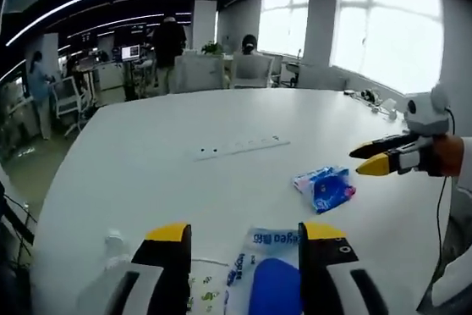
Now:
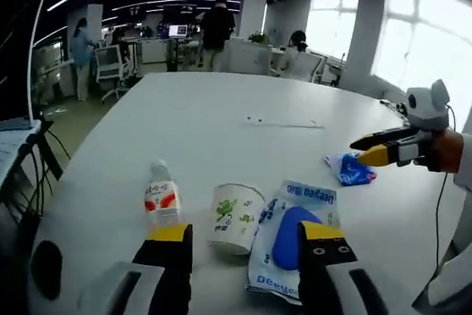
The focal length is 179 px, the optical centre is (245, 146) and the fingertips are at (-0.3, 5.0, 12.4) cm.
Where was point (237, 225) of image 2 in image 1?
[200, 305]
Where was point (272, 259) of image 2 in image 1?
out of view
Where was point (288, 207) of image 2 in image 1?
[259, 260]
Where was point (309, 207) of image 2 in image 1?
[283, 256]
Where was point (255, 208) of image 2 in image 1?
[217, 281]
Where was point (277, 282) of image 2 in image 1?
out of view
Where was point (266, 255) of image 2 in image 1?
out of view
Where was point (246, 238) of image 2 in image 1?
out of view
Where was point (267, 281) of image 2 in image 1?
out of view
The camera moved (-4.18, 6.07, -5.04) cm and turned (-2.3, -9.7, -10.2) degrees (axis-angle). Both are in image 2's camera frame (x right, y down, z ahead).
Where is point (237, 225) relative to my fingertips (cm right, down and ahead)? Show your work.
Match in image 1: (200, 305)
Lens distortion: too large to triangulate
Depth by eye ≈ 19.1 cm
Right of the camera ≈ -0.9 cm
Down from the camera ≈ 9.0 cm
Offset = (right, down, depth) - fingertips = (-0.9, 9.0, 19.1) - (-0.3, 5.0, 12.4) = (-0.6, 4.0, 6.7) cm
Would closing now pinch that exact spot? no
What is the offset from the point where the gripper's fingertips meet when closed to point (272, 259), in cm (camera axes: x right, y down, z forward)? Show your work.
Match in image 1: out of view, so can't triangulate
Depth by eye ≈ 18.6 cm
Right of the camera ≈ 3.4 cm
Down from the camera ≈ 13.8 cm
Offset = (right, down, depth) - fingertips = (3.4, 13.8, 18.6) - (-0.3, 5.0, 12.4) = (3.7, 8.8, 6.2) cm
Would closing now pinch that exact spot? no
